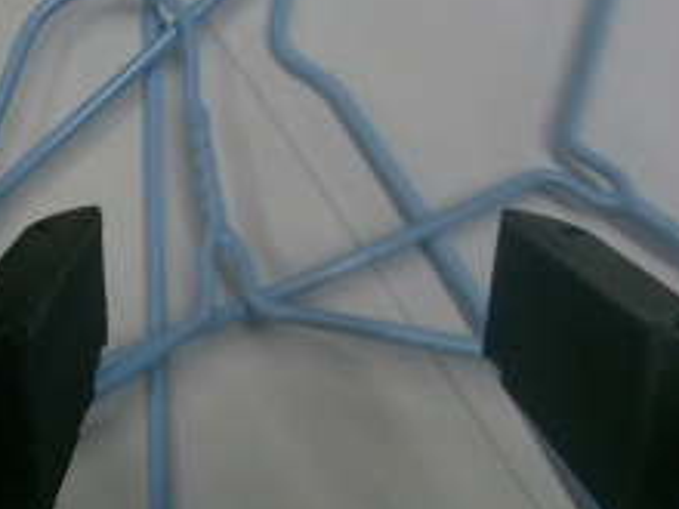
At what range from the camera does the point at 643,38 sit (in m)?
0.197

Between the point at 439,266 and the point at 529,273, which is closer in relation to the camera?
the point at 529,273

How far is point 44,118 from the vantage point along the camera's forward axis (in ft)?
0.563

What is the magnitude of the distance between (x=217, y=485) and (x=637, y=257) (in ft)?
0.383

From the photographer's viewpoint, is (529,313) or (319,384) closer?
(529,313)

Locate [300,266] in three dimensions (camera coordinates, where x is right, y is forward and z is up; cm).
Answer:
(-1.0, 17.0, -0.3)

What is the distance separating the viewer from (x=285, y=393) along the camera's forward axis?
0.161 metres

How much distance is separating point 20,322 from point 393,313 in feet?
0.373

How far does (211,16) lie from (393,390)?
11.3 cm

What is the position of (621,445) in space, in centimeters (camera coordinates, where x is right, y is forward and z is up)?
(3.0, 7.8, -2.0)

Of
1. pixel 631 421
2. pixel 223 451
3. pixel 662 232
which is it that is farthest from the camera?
pixel 662 232

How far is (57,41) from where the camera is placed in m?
0.178

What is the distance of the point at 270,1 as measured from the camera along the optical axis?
18.8 cm

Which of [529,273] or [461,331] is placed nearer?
[529,273]

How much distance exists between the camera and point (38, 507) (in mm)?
69

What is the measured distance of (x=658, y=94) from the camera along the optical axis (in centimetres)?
19.2

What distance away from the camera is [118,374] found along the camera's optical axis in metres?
0.155

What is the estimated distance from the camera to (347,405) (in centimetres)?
16.2

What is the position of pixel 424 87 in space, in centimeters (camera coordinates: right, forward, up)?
(2.2, 18.6, 4.5)

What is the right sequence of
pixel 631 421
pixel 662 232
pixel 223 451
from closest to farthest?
pixel 631 421 → pixel 223 451 → pixel 662 232

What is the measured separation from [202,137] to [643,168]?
0.378 ft

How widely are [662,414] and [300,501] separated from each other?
0.325 ft

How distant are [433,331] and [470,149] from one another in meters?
0.050
